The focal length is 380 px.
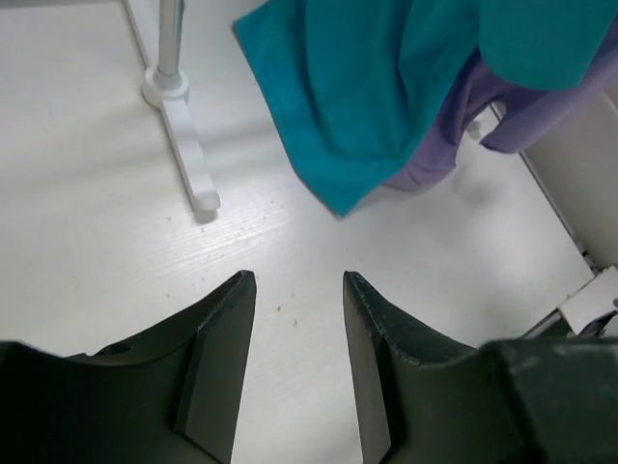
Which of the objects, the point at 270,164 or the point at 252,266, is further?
the point at 270,164

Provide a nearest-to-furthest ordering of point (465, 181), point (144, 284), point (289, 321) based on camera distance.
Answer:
1. point (144, 284)
2. point (289, 321)
3. point (465, 181)

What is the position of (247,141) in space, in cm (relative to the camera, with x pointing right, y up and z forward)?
(-9.0, 13.4, 53.1)

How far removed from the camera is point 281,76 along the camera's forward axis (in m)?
0.582

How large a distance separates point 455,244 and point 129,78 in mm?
531

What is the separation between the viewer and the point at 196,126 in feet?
1.679

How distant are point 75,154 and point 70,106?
0.066 meters

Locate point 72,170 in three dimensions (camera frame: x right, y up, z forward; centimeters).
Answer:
(-27.9, 7.8, 43.8)

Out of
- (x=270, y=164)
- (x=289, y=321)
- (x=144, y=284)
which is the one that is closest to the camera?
(x=144, y=284)

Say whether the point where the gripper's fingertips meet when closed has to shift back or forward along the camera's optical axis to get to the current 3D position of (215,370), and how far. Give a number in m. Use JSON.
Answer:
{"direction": "back", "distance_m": 0.058}

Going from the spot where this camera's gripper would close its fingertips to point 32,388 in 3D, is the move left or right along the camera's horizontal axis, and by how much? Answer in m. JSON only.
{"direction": "left", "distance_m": 0.022}

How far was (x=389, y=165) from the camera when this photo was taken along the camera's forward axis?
54.3 centimetres

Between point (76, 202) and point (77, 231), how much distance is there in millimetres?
35

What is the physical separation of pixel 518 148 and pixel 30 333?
25.68 inches

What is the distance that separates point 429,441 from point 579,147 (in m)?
0.818

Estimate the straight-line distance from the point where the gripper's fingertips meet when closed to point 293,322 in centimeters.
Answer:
33.4

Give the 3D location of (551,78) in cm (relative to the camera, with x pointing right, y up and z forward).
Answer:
(24.8, 16.4, 38.6)

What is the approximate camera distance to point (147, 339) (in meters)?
0.081

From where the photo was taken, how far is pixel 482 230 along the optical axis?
632 mm

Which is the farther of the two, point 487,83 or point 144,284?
point 487,83

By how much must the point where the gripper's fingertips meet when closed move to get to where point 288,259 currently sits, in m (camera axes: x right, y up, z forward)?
(-0.025, -0.013, 0.346)

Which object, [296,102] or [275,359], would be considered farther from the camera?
[296,102]

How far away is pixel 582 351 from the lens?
33 millimetres

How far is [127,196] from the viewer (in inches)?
17.72

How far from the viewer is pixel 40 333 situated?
1.238 ft

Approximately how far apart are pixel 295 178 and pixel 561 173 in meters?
0.545

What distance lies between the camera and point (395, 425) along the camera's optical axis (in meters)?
0.065
